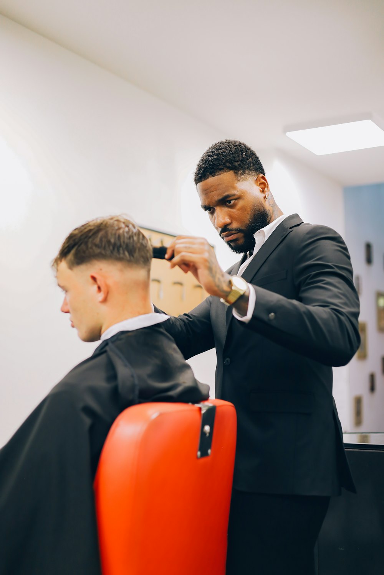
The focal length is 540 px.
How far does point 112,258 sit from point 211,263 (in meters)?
0.25

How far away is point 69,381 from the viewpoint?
1207 mm

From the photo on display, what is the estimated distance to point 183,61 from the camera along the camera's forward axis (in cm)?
364

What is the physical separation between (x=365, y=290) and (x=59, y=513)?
6.34 meters

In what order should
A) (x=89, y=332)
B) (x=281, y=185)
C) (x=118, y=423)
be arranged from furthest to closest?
(x=281, y=185) → (x=89, y=332) → (x=118, y=423)

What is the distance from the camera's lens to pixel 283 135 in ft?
16.3

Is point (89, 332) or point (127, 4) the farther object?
point (127, 4)

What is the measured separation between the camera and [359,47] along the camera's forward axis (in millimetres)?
3457

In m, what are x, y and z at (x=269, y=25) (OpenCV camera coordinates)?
(0.46, -1.56, 3.20)

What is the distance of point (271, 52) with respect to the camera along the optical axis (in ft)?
11.5

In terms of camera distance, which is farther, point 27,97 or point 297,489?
point 27,97

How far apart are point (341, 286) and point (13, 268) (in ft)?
7.08

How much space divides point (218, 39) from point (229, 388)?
257 cm

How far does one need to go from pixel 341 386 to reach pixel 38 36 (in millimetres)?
4733

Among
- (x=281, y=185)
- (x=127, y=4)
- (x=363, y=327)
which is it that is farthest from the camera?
(x=363, y=327)

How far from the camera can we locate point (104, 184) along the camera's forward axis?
143 inches

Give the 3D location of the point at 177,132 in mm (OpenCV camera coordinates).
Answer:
(-114, -1257, 4367)

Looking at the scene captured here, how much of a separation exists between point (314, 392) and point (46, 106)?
8.51 feet

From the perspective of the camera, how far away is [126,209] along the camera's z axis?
380 cm

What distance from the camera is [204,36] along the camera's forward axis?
10.9 ft

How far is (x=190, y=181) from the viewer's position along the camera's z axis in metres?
4.47

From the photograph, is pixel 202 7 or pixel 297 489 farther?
pixel 202 7

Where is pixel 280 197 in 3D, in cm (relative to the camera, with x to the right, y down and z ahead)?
(89, -90, 540)
